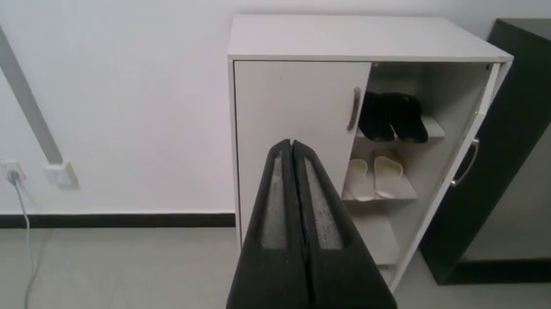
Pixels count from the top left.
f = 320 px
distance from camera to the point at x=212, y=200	42.0 inches
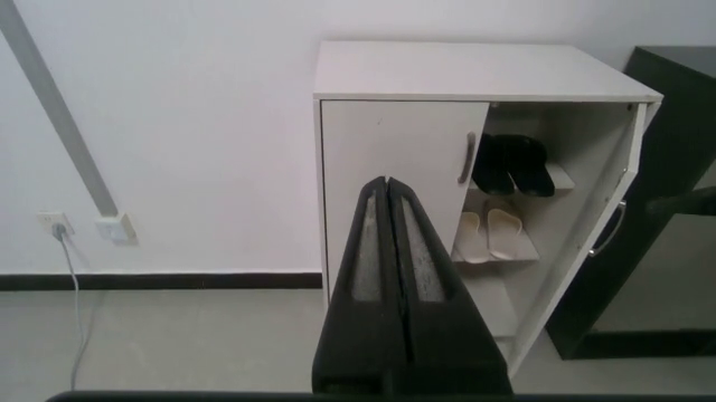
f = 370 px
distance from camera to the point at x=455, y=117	19.8 inches
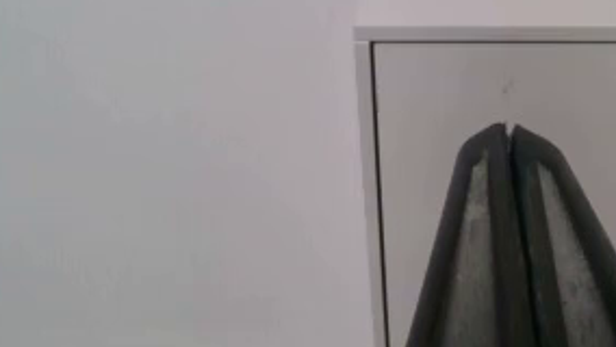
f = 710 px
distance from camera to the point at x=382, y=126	16.9 inches
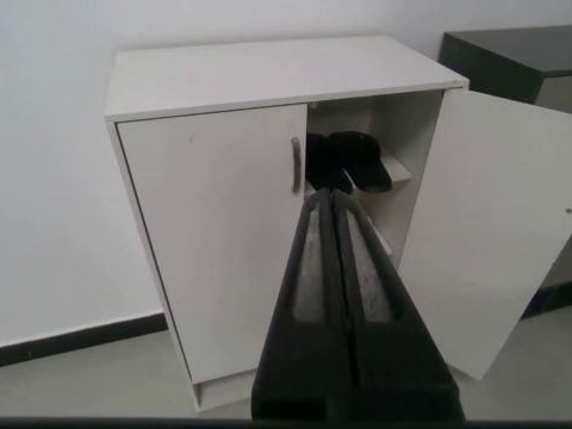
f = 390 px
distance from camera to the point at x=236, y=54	23.8 inches
